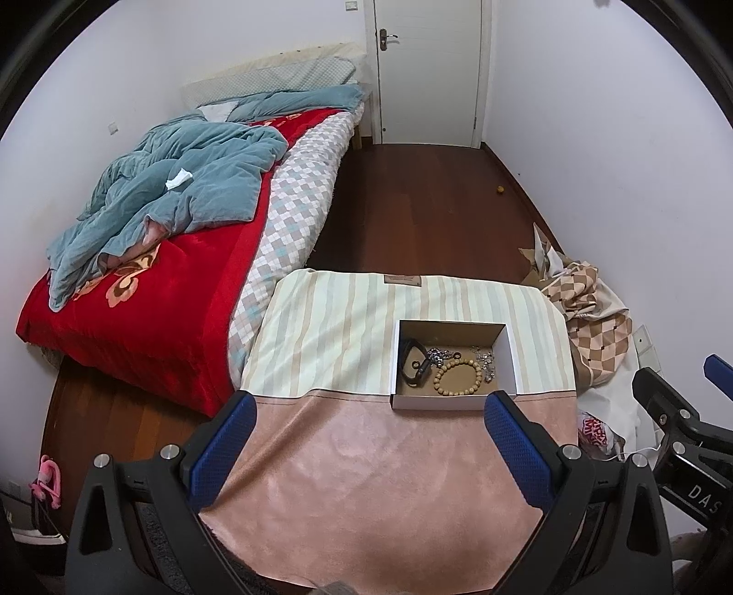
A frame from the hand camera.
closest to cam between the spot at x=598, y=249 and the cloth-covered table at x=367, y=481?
the cloth-covered table at x=367, y=481
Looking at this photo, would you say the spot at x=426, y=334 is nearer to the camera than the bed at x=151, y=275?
yes
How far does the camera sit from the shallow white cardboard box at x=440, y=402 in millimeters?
about 365 millimeters
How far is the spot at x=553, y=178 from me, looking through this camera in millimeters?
about 1105 millimeters
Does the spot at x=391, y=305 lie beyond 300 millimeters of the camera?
yes
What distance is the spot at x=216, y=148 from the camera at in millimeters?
about 771 millimeters
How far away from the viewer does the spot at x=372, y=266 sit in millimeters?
about 1221 millimeters
